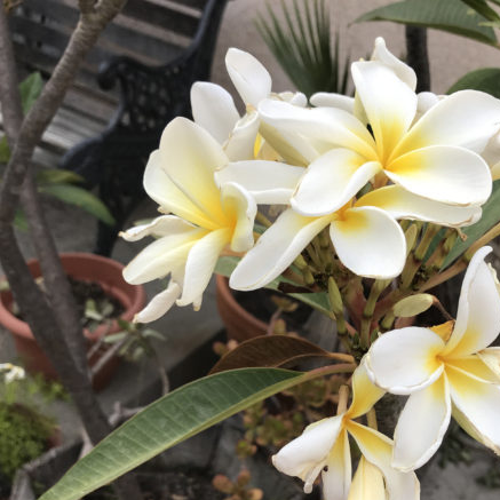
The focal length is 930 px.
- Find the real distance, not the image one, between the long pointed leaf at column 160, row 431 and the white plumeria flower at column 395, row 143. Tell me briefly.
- 15.4 centimeters
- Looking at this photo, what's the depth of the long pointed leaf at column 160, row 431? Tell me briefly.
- Looks like 39.5 centimeters.
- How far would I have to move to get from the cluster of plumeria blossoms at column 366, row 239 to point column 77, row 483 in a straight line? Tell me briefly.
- roughly 15.9 centimeters
